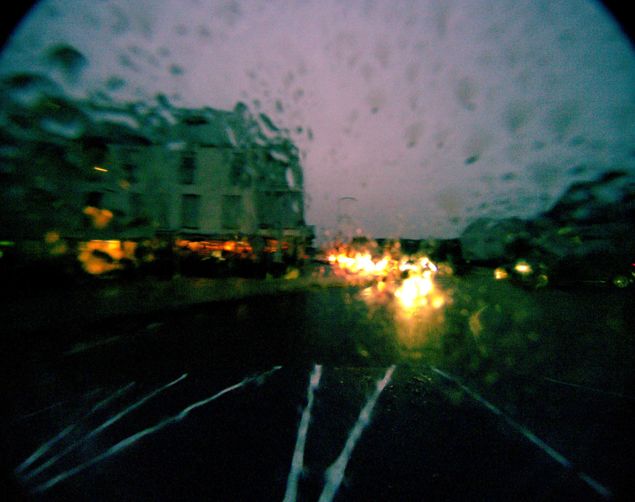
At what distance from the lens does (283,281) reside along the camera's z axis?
475 inches

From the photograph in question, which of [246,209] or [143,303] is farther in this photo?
[246,209]

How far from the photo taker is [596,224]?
29160mm

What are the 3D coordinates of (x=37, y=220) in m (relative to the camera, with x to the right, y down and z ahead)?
(-18.65, -2.17, 14.77)

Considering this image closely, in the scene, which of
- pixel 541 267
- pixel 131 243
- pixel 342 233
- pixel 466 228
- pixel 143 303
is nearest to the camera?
pixel 143 303

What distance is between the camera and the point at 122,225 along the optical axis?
1557 cm

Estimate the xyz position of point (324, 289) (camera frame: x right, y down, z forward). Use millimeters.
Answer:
(273, 1641, 10207)

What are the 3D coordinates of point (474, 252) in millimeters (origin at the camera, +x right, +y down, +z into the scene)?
(33910, -310, 48393)

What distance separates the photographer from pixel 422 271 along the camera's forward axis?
53.8ft

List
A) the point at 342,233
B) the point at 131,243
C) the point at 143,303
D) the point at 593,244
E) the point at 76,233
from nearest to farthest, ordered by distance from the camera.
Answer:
the point at 143,303 < the point at 76,233 < the point at 131,243 < the point at 342,233 < the point at 593,244

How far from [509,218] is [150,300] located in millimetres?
61159

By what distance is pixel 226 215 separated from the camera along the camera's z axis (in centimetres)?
1605

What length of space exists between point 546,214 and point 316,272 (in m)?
39.6

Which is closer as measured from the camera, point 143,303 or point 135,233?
point 143,303

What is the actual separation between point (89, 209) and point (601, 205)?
53.9m

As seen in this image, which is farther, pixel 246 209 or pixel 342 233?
pixel 342 233

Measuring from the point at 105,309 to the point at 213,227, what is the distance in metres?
10.1

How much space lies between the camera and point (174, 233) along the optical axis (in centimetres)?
1295

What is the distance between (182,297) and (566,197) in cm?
4848

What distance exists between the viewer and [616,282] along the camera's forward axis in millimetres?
9075

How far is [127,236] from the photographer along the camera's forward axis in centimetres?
1558

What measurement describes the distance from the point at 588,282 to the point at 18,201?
31.8 metres

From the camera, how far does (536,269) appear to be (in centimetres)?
978
